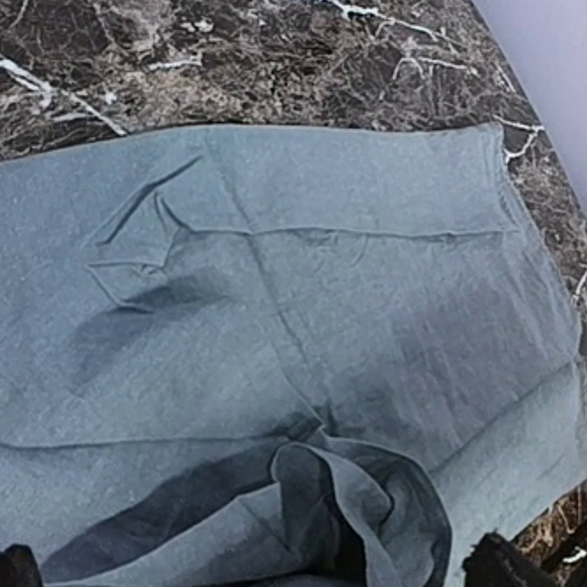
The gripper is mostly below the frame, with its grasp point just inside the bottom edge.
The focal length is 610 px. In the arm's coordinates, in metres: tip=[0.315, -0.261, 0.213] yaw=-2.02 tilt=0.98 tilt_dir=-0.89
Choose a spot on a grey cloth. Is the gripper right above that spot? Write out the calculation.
Grey cloth: at (200, 364)
Spot straight below the gripper: (29, 531)
Gap right in the image ~ 0.084 m
Gap up in the image ~ 0.090 m
Image right, in the arm's axes = (cos(yaw), sin(yaw)) = (cos(-2.02), sin(-2.02)) = (-0.434, -0.901)
Image up, in the arm's axes = (-sin(yaw), cos(yaw)) = (0.901, -0.434)
Move = gap right * image right + gap up * image up = 0.084 * (-0.434, -0.901) + 0.090 * (0.901, -0.434) = (0.045, -0.115) m
Goal = tip + move = (0.315, -0.261) + (0.045, -0.115) = (0.360, -0.376) m
Distance to move = sqrt(0.045**2 + (-0.115)**2) = 0.123 m
Lined up (within 0.02 m)? 0.123 >= 0.02, so no
